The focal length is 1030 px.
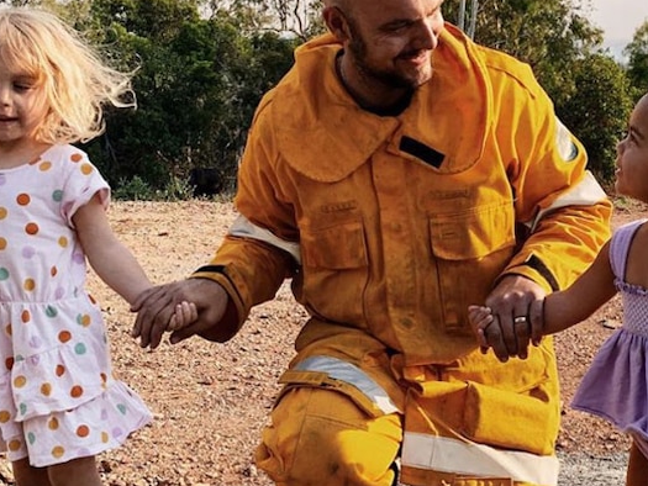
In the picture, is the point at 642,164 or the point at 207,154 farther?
the point at 207,154

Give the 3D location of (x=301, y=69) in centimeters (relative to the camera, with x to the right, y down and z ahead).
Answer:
(-6, -50, 297)

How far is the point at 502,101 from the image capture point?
109 inches

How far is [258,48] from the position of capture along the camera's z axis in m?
22.2

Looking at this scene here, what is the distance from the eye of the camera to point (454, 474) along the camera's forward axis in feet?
8.40

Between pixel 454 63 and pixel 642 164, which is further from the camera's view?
pixel 454 63

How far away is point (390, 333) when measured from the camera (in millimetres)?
2764

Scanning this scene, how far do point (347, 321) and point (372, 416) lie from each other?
13.9 inches

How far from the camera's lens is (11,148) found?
8.87ft

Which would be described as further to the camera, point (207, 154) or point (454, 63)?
point (207, 154)

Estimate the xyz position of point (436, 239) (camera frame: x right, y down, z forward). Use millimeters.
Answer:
(297, -8, 2718)

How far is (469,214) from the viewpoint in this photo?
2.71 metres

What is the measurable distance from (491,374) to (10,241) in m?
1.27

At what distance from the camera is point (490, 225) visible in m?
2.74

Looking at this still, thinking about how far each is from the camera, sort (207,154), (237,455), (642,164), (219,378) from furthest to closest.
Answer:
(207,154), (219,378), (237,455), (642,164)

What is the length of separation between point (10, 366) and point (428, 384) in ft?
3.43

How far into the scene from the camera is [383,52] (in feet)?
8.79

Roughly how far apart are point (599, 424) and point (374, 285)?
1.81 meters

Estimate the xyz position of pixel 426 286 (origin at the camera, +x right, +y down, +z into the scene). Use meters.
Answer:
(0.27, 0.12, 2.74)

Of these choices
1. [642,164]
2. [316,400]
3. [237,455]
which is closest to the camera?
[642,164]

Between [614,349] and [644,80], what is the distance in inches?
889

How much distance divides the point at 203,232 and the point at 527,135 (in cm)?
630

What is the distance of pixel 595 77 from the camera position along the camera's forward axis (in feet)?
59.5
